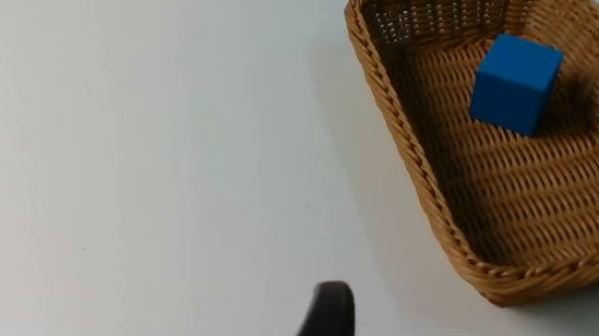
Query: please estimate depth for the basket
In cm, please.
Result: 52.9
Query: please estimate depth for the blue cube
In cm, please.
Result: 49.5
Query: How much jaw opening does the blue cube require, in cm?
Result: 5.5
